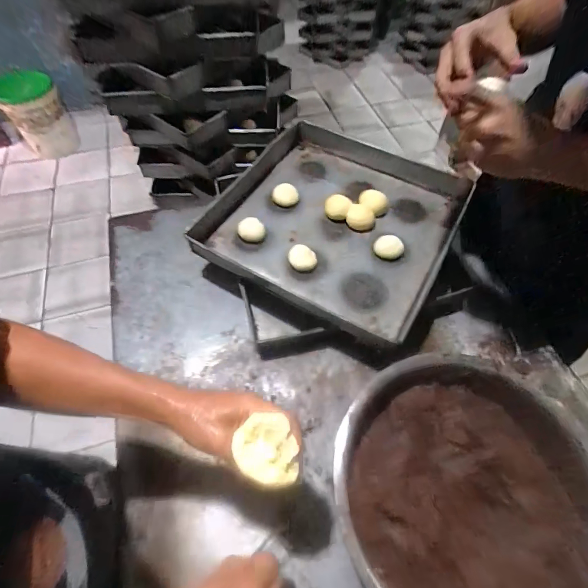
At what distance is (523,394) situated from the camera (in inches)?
19.89

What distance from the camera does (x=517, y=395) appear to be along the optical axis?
51.0 centimetres

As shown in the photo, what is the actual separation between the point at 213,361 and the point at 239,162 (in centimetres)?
74.1

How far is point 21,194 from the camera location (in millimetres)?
2015

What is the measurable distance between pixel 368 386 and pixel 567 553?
0.989ft

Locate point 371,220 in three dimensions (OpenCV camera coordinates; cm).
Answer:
(17.4, -16.4, 76.5)

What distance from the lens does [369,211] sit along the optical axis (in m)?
0.76

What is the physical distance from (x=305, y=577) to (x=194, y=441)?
31.0 centimetres

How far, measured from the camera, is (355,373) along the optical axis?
64.4cm

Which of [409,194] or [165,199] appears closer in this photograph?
[409,194]

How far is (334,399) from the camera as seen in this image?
0.62 metres

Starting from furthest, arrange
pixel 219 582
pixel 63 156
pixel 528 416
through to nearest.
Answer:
pixel 63 156, pixel 528 416, pixel 219 582

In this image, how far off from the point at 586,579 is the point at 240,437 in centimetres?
44.5

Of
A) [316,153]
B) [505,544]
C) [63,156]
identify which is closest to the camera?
[505,544]

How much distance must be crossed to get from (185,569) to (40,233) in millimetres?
2048

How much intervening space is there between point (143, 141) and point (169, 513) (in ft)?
3.38

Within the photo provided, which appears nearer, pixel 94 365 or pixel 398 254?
pixel 94 365

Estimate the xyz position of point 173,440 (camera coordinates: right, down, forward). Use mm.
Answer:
(-203, 248, 582)

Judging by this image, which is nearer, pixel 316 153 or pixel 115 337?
pixel 115 337

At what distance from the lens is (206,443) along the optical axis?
0.35 m

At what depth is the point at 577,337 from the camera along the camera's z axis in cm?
71.3

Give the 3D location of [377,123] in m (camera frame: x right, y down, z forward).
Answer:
(0.573, -1.177, 2.368)

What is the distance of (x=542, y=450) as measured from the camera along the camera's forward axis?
490mm
